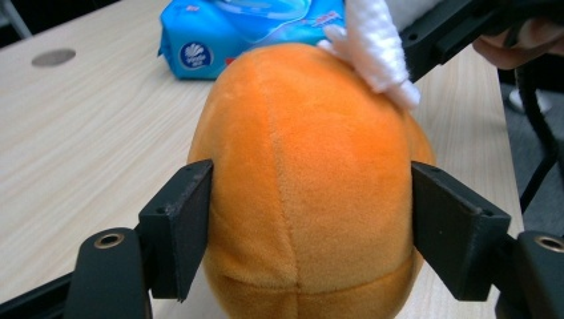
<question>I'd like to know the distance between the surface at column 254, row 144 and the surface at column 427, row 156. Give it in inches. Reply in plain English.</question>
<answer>About 2.7 inches apart.</answer>
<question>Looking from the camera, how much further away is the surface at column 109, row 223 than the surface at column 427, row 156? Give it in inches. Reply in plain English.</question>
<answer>Roughly 3.6 inches farther from the camera.</answer>
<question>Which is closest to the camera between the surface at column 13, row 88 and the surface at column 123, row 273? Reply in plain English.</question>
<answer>Should be the surface at column 123, row 273.</answer>
